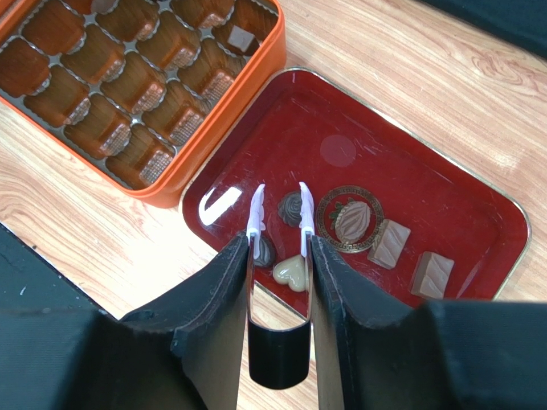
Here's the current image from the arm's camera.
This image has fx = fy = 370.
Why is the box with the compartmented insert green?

The box with the compartmented insert is orange, not green.

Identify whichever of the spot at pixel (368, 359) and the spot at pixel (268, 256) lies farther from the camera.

spot at pixel (268, 256)

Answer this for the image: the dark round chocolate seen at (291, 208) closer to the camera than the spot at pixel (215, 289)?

nope

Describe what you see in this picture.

My gripper's two fingers reach over a dark red tray holding several chocolate-like pieces, with an orange box containing a brown compartmented insert beside it on a light wood-grain surface.

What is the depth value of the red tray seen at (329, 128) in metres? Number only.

0.313

